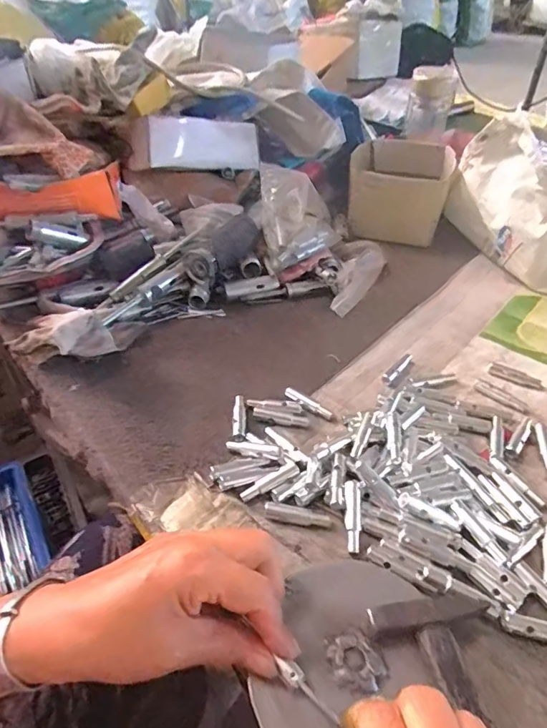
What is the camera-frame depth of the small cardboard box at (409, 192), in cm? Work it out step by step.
Edge pixels: (349, 168), (455, 168)
Actual span across the line of sight ≈ 16.3 cm
Span in the image = 455 − 349 = 106 px
Focal length ≈ 490 px
Distance from the camera = focal length × actual span / span in the image = 490 × 16.3 / 106 = 75.3 cm
